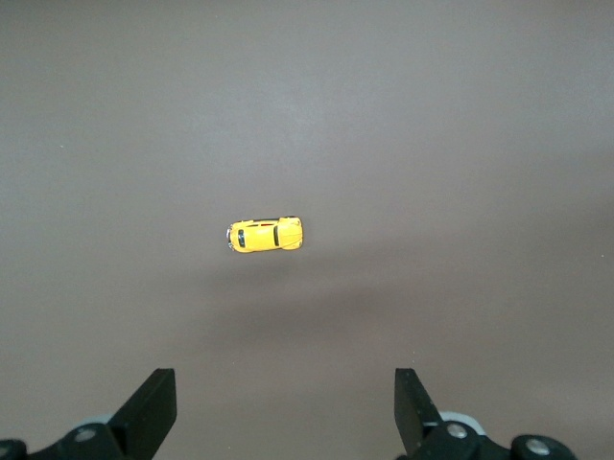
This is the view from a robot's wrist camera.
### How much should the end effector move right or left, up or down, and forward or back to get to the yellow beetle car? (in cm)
7 cm left, 3 cm up, 37 cm forward

